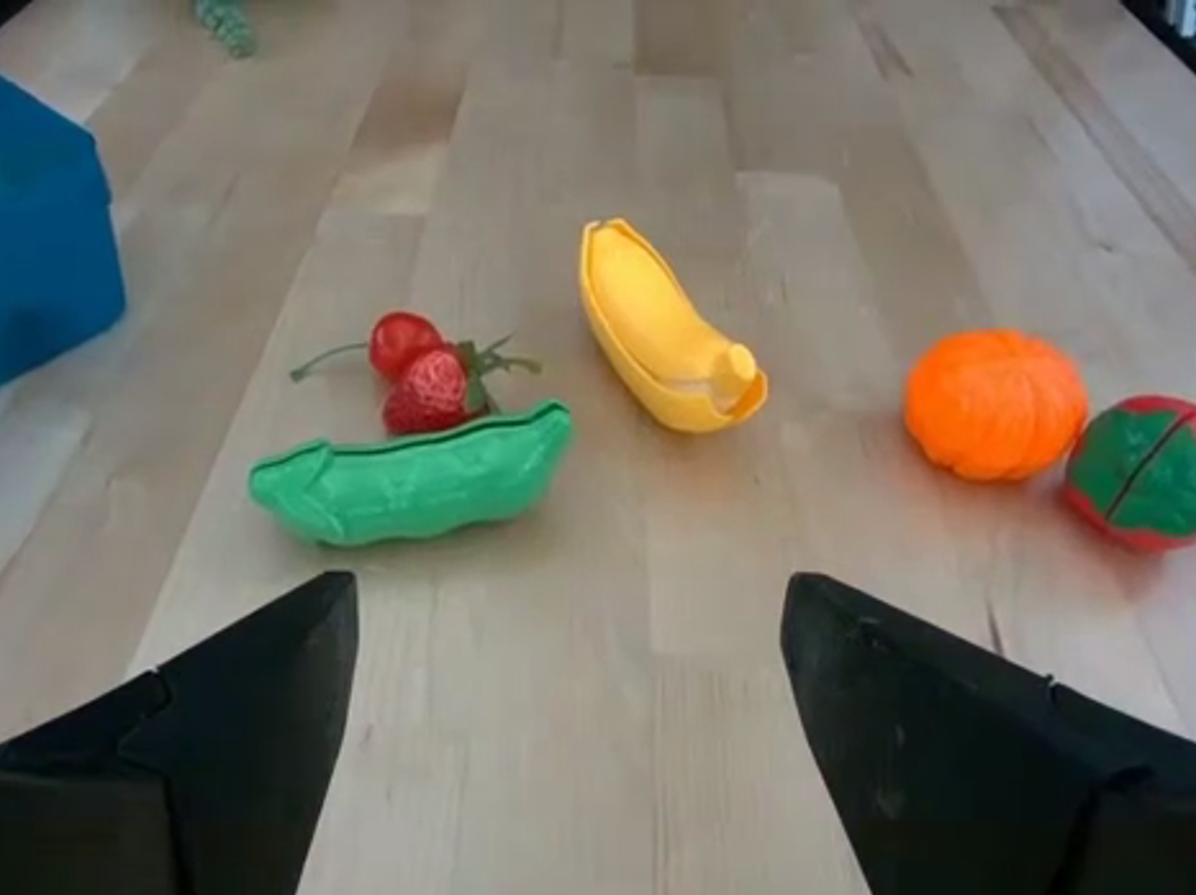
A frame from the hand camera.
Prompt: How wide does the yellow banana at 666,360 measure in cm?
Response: 3.2

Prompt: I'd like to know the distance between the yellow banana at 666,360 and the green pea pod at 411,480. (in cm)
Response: 9.0

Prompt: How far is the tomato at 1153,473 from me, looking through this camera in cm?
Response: 23.0

